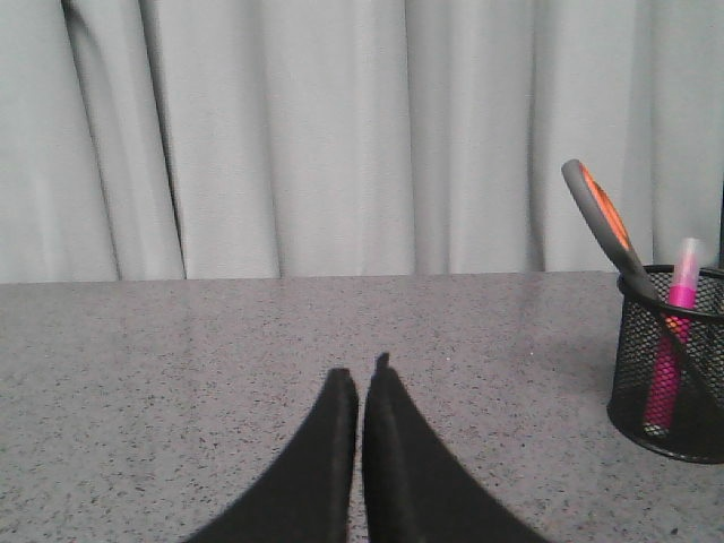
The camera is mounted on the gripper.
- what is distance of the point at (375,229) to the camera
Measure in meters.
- About 0.628 m
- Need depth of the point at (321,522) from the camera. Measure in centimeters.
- About 6.3 cm
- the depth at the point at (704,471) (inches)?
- About 12.9 in
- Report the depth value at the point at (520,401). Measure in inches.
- About 15.7 in
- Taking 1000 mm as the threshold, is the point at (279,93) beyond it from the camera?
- No
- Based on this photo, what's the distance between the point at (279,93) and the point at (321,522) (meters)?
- About 0.591 m
